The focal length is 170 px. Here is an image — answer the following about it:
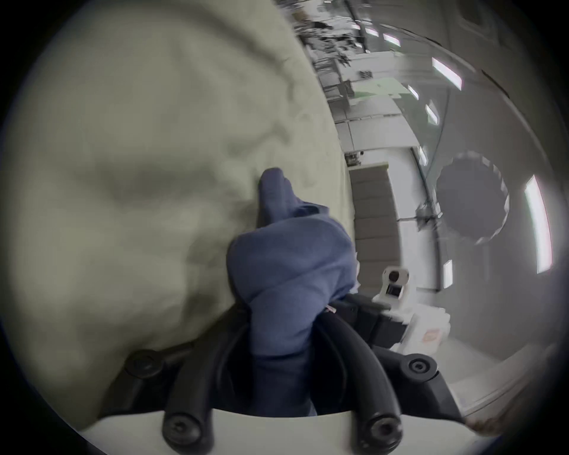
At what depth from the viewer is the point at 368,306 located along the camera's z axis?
14.2 cm

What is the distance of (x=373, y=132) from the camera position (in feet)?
8.459

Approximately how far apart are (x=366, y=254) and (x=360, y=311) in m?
1.056

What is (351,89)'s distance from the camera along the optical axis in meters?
2.562

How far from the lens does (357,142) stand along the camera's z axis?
2.673 metres

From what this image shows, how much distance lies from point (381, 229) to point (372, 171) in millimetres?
528

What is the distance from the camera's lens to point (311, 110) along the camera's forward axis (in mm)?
283

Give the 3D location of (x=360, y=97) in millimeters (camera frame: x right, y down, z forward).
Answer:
(1606, -2762, 2624)

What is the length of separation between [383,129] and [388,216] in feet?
8.393

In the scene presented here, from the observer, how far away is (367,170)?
50.56 inches

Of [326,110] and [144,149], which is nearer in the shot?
[144,149]

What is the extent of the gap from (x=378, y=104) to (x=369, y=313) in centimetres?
439.1

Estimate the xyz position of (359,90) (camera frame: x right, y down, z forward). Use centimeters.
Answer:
(165.9, -306.3, 266.8)

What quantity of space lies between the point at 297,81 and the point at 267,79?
0.512 feet

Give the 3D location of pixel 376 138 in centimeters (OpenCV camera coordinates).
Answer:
(167.6, -165.1, 250.6)

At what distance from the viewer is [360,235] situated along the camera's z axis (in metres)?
1.133

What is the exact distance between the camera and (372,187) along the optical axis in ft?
3.979

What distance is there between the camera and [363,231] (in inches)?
44.60

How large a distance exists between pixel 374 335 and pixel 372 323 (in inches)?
0.50
